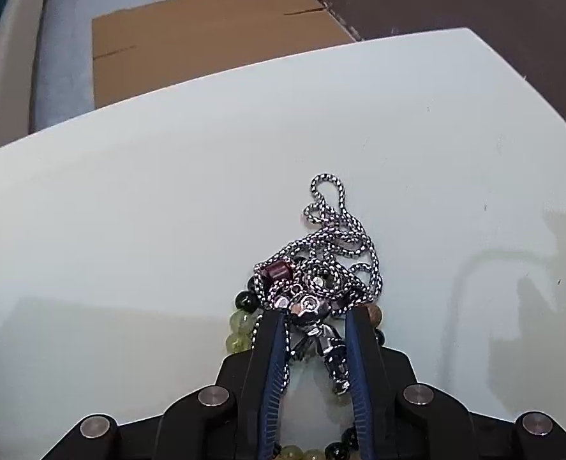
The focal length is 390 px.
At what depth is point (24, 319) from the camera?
124mm

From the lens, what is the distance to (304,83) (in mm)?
192

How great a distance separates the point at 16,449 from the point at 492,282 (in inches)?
7.63

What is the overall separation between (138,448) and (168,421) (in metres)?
0.01

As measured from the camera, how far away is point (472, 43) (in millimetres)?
226

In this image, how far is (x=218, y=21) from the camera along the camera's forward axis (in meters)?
0.97

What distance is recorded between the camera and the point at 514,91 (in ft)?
0.67

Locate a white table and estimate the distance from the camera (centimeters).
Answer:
[156, 235], 14.5 centimeters

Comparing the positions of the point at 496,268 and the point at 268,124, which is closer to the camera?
the point at 496,268

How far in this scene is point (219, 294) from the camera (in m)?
0.14

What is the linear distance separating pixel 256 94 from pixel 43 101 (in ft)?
2.88

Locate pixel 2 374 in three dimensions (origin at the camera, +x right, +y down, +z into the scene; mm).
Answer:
(-105, 54, 112)

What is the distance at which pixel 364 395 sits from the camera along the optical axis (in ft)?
0.27

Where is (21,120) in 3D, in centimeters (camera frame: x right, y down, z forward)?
(-47.9, -19.2, 57.9)

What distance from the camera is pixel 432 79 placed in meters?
0.20

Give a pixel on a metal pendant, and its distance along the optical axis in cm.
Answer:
(315,337), 12.5 cm

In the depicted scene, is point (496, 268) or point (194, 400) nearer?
point (194, 400)

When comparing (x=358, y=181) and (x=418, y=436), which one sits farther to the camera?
(x=358, y=181)

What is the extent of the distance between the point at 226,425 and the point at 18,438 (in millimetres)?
93

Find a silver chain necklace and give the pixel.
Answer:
(334, 235)
